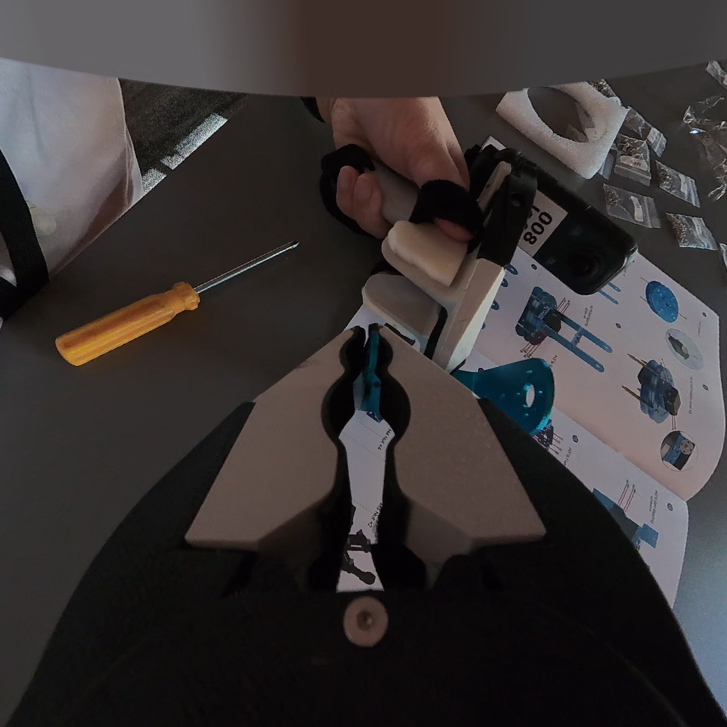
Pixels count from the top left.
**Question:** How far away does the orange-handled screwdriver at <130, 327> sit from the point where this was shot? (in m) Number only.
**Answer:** 0.199

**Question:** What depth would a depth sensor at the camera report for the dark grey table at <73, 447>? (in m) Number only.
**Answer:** 0.188

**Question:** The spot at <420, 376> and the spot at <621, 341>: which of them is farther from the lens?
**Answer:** spot at <621, 341>

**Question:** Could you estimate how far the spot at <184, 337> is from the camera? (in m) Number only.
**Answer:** 0.219

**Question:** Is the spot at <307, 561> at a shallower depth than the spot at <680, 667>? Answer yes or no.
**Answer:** no

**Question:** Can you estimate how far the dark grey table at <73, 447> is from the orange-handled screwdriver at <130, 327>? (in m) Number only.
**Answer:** 0.065

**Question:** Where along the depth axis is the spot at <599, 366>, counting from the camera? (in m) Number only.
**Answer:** 0.282

